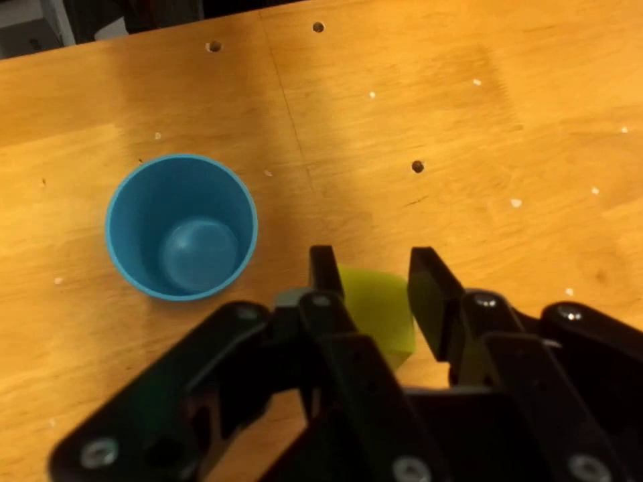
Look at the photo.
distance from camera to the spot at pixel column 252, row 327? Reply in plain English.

11.2 cm, roughly.

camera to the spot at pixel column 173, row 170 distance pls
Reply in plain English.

The spot at pixel column 173, row 170 sits about 27.4 cm away.

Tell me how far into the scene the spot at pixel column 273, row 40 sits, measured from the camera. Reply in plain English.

I'd estimate 39.2 cm.

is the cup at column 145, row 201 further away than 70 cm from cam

no

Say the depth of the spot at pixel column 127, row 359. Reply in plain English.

About 31.9 cm from the camera.

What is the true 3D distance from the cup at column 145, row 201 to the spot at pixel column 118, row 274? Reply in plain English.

It comes to 7.2 cm.

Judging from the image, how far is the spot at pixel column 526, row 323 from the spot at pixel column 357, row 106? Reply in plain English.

About 28.5 cm apart.

